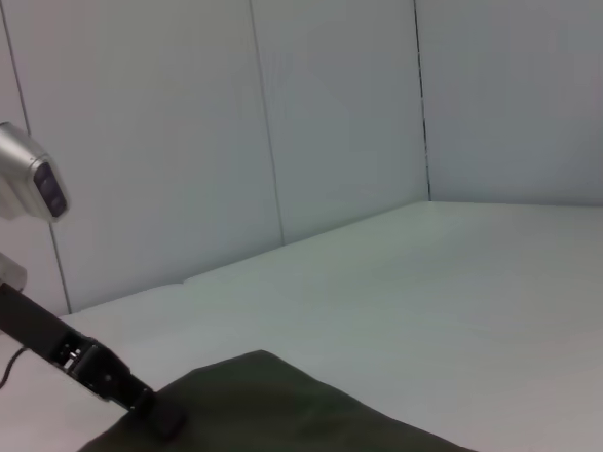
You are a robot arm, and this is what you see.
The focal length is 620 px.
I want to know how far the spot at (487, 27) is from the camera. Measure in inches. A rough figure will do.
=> Its depth is about 43 inches.
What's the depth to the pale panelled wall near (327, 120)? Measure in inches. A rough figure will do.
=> It's about 44 inches away.
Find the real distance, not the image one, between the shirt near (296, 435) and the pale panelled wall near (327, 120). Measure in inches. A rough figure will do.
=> That's roughly 29 inches.
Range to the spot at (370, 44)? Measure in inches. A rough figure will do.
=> 45 inches.
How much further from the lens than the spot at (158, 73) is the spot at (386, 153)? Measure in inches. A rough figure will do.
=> Approximately 12 inches.
